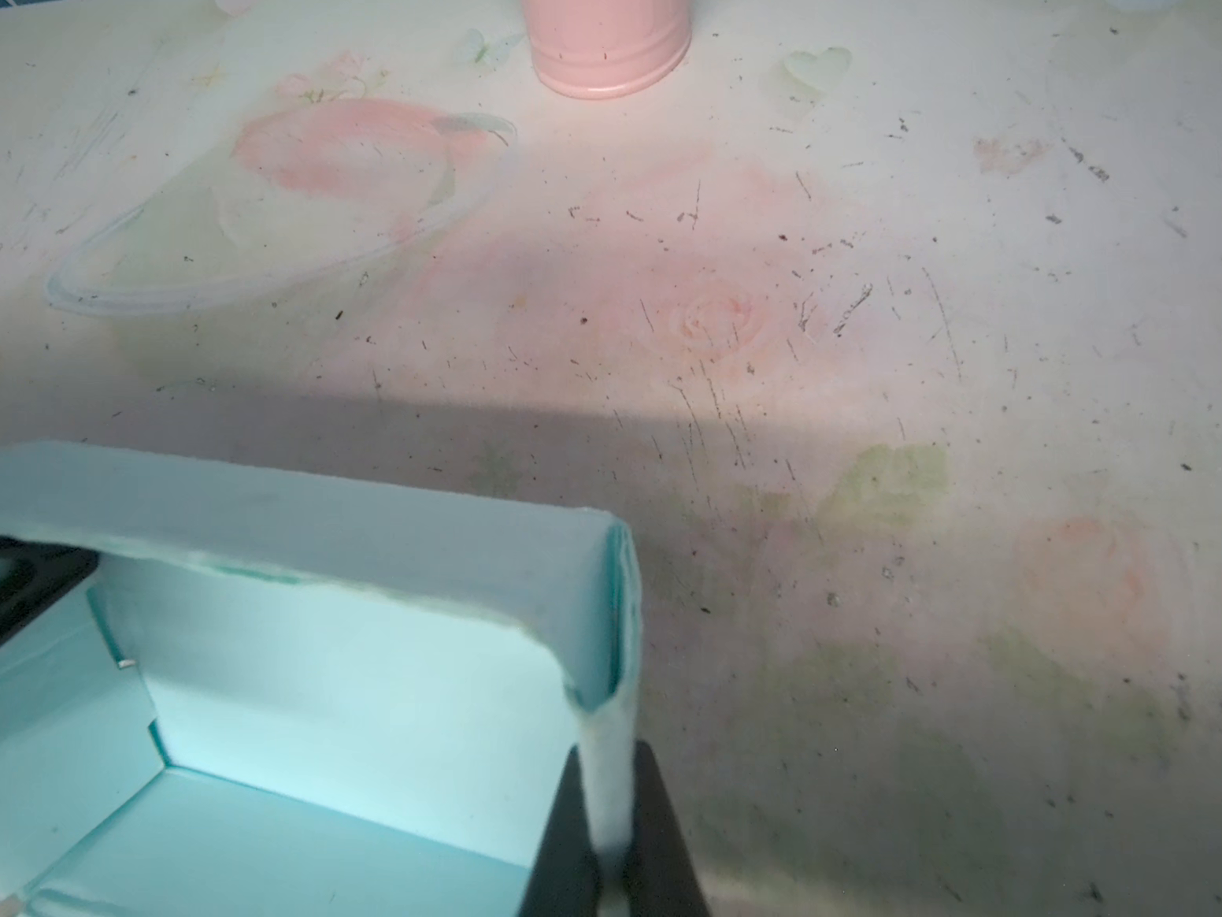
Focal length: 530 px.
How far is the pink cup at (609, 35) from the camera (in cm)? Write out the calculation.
Physical size ≈ 8.7 cm
Edges: (528, 35), (690, 35)
Size in the image = 690 - 528 = 162 px
Depth = focal length * physical size / size in the image = 530 * 8.7 / 162 = 28.5 cm
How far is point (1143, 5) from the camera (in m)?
0.265
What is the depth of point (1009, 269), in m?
0.218
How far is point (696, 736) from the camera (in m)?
0.168
